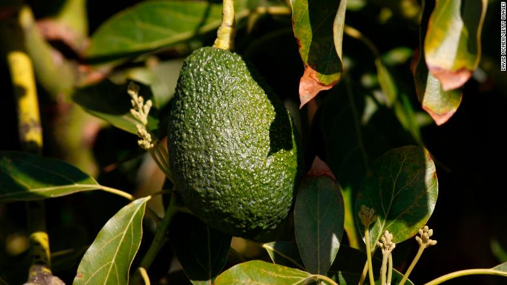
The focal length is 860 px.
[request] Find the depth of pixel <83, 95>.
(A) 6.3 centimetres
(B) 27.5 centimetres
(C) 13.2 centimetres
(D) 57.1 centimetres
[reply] (D)
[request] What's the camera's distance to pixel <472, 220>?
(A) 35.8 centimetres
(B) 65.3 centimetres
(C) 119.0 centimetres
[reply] (B)
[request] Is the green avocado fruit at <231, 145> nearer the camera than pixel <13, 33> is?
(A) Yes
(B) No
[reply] (A)
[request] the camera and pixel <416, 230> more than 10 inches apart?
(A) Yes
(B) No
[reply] (A)
